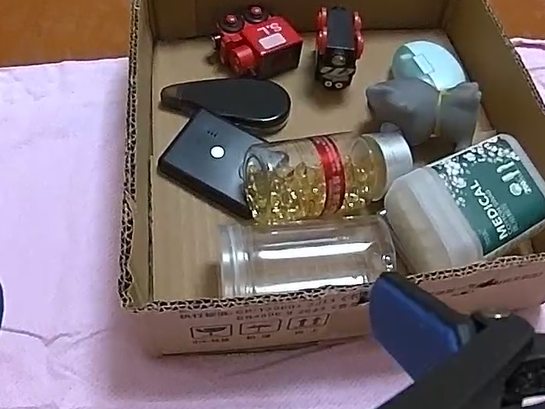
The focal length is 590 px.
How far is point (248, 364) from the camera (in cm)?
30.4
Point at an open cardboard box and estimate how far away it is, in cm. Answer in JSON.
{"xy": [255, 323], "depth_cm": 26.9}
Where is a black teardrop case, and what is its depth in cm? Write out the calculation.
Position in the image: (227, 101)
Edges: (175, 84), (289, 114)
Span in the image = √((289 - 175)² + (114 - 84)²) = 118 px
Physical span ≈ 8.0 cm
Depth = focal length · physical span / span in the image = 590 · 8.0 / 118 = 40.0 cm
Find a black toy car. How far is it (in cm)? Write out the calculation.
Position in the image: (334, 37)
Edges: (336, 89), (342, 6)
Span in the image = √((342 - 336)² + (89 - 6)²) = 83 px
Physical span ≈ 5.8 cm
Depth = focal length · physical span / span in the image = 590 · 5.8 / 83 = 41.2 cm
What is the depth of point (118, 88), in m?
0.43
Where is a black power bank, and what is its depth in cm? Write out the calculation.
Position in the image: (199, 160)
Edges: (199, 197), (239, 128)
Span in the image = √((239 - 199)² + (197 - 128)²) = 80 px
Physical span ≈ 5.1 cm
Depth = focal length · physical span / span in the image = 590 · 5.1 / 80 = 37.6 cm
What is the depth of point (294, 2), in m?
0.42
